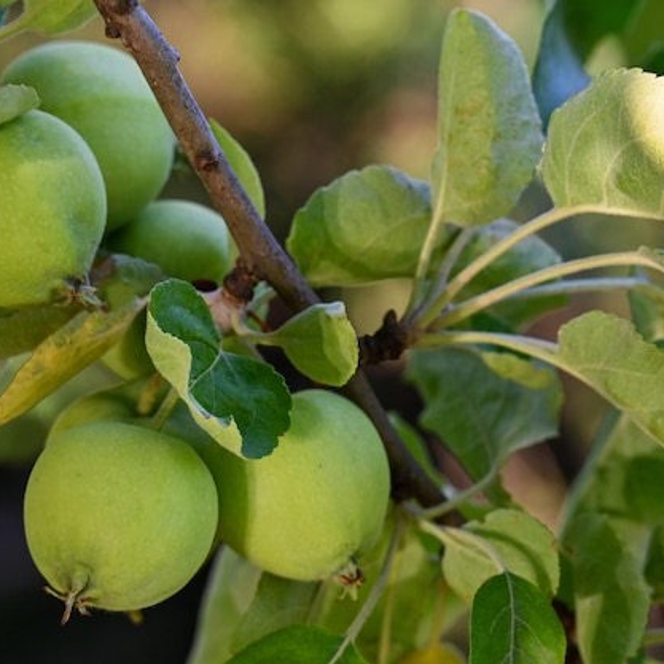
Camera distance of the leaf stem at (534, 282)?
~0.421 m
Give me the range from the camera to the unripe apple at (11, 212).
~0.368 m
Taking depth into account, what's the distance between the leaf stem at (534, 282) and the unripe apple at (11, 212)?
~0.126 m
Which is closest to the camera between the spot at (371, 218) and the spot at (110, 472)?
The spot at (110, 472)
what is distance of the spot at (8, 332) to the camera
~0.390 m
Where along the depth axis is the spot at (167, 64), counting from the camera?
~0.369 m
